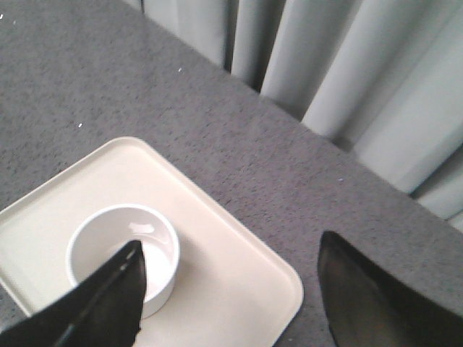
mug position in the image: column 94, row 249
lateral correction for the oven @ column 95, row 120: not in view
